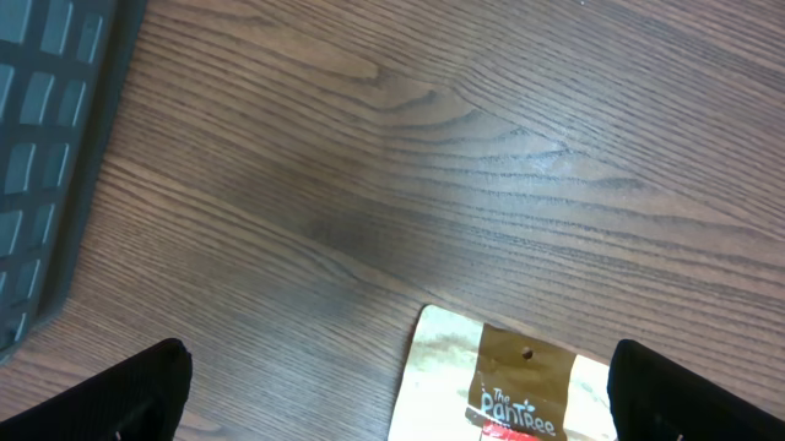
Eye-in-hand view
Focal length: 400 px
(1) Left or right of the gripper: the packet? Tell me briefly.
Solution: Relative to my fingers, the packet is on my right.
(2) Along the direction of approach, how far does the packet lie ahead of the tips? Tell me briefly.
Solution: For the fingertips to be even with the packet, the arm must advance 13.1 cm.
(3) In the image, to point at the packet, up or down for the end effector? Tell me briefly.
Solution: From the wrist cam's viewpoint, getting the tool on the packet means going down.
